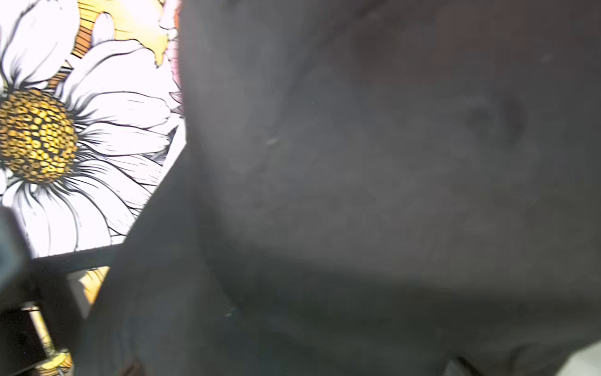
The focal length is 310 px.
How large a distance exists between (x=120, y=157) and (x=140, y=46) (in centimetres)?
13.8

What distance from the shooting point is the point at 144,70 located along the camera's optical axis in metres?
0.405

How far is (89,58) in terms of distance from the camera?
36.7cm

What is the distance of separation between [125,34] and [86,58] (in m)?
0.053

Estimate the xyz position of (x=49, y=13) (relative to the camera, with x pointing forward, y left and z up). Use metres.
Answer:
(0.336, 0.275, 0.178)

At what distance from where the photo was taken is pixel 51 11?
1.103ft

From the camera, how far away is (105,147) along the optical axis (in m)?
0.405

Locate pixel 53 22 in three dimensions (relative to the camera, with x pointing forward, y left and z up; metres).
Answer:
(0.340, 0.273, 0.170)

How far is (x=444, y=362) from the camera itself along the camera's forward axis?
13.3cm

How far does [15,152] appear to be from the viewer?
14.00 inches

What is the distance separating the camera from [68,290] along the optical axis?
0.523ft

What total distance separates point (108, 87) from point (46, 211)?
16.7 centimetres

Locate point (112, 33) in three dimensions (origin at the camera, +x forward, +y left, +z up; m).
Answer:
(0.373, 0.228, 0.173)

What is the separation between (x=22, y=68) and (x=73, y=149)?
94mm

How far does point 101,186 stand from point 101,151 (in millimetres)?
45

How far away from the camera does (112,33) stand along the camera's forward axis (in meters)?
0.373

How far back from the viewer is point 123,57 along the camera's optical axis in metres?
0.388
